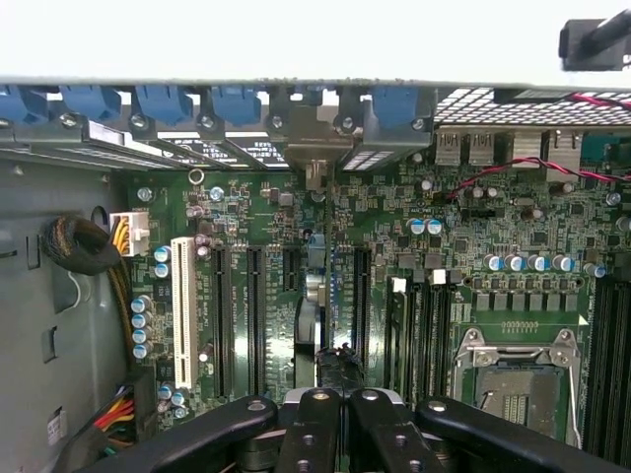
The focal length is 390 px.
How far would I have to move to get from pixel <288, 218> to pixel <209, 59> in a straight line?
[A] 15 cm [B] 8 cm [C] 29 cm
[A]

What distance separates pixel <545, 44> from the camera?
[A] 7 cm [B] 11 cm
[A]

camera to pixel <288, 218> distance pls
[A] 22 cm [B] 44 cm
[A]

Say the depth of pixel <554, 314>.
[A] 13 cm [B] 39 cm [C] 68 cm [D] 23 cm
[D]

Pixel <502, 442> is less than 3.4 cm from camera, true?
[A] Yes [B] No
[B]

How far into the scene is pixel <167, 261>, counting from the camera?
[A] 22 cm [B] 43 cm [C] 84 cm [D] 11 cm
[A]

